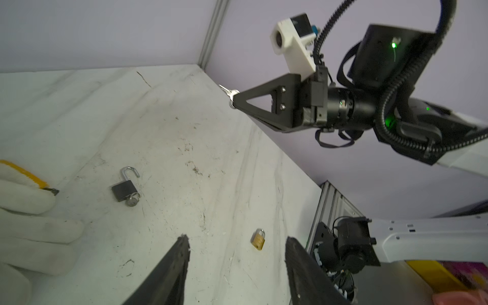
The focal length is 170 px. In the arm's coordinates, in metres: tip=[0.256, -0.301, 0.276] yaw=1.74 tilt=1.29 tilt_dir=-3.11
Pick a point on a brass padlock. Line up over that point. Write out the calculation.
Brass padlock: pixel (258, 240)
Where the gripper would land: below the picture
Gap right in the picture ≈ 0.173 m
Gap up in the picture ≈ 0.110 m
Picture right, in the arm's axes = (cos(yaw), sin(yaw)) = (cos(1.74), sin(1.74)) = (-0.168, 0.986)
Picture up, in the arm's axes = (-sin(yaw), cos(yaw)) = (-0.986, -0.168)
Move = gap right * picture right + gap up * picture up = 0.173 * (-0.168, 0.986) + 0.110 * (-0.986, -0.168) = (-0.138, 0.152) m
Goal = tip + move = (0.256, -0.301) + (-0.138, 0.152) = (0.118, -0.149) m
Length of the move = sqrt((-0.138)^2 + 0.152^2) = 0.205 m
Lined up before the move (within 0.02 m)? 0.205 >= 0.02, so no
